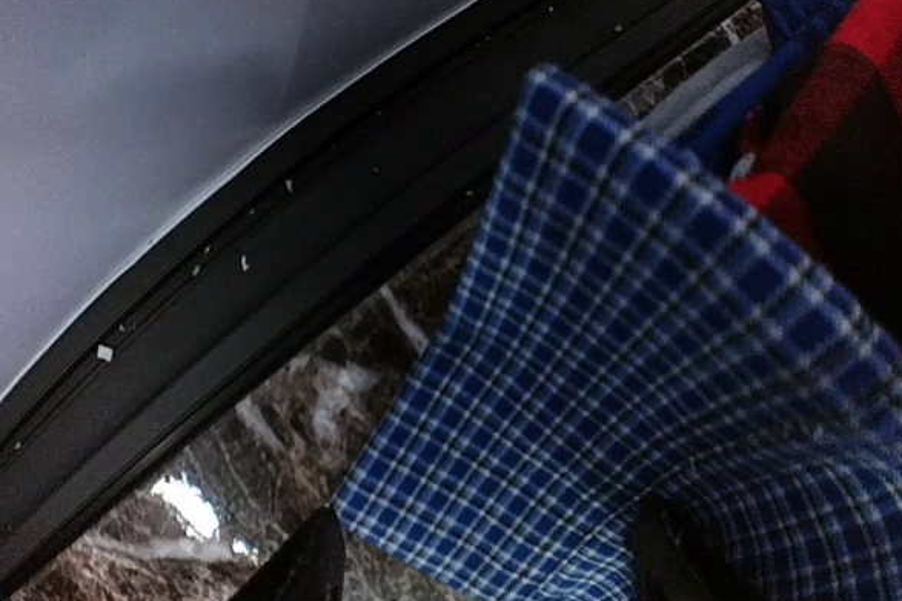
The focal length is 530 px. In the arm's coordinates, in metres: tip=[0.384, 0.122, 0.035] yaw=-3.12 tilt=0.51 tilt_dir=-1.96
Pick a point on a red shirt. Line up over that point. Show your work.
Red shirt: at (876, 83)
Where the gripper would land: (478, 509)
Error right in the image ≈ 0.059 m
Error up in the image ≈ 0.080 m
Image right, in the arm's axes = (cos(yaw), sin(yaw)) = (cos(-3.12), sin(-3.12)) = (-1.000, -0.022)
Image up, in the arm's axes = (-sin(yaw), cos(yaw)) = (0.022, -1.000)
Move = error right · image right + error up · image up = 0.059 · (-1.000, -0.022) + 0.080 · (0.022, -1.000) = (-0.057, -0.081) m
Target = tip + move = (0.384, 0.122) + (-0.057, -0.081) = (0.327, 0.041) m
Distance to move = √((-0.057)² + (-0.081)²) = 0.099 m
Lined up before moving (within 0.02 m)? 0.099 ≥ 0.02, so no
